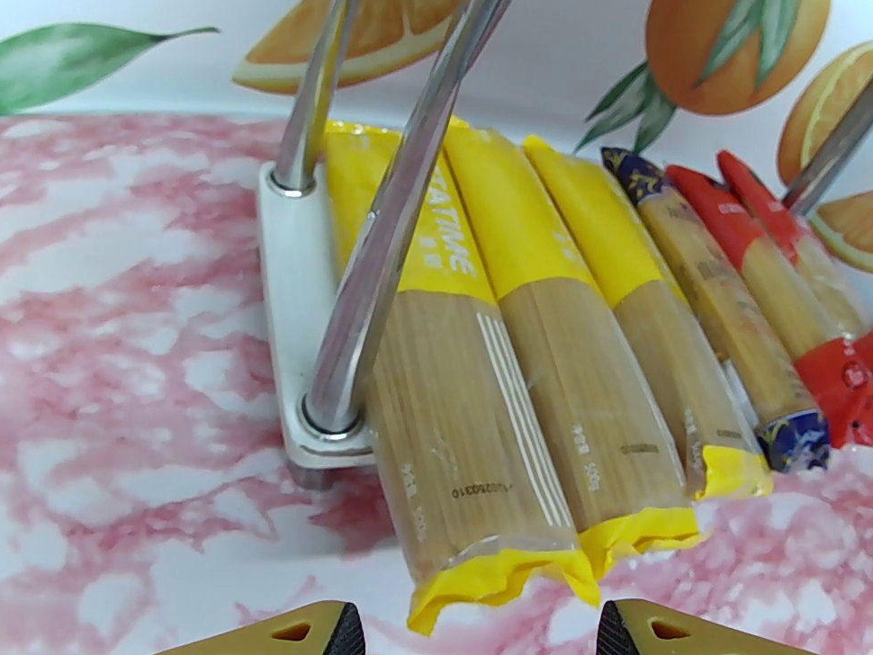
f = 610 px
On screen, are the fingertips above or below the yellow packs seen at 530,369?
Below.
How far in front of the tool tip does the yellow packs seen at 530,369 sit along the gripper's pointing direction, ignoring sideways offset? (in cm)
Approximately 18.4 cm.
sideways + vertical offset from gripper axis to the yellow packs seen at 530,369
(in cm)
3.8 cm right; 6.5 cm down.
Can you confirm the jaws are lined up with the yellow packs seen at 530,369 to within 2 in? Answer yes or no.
No.
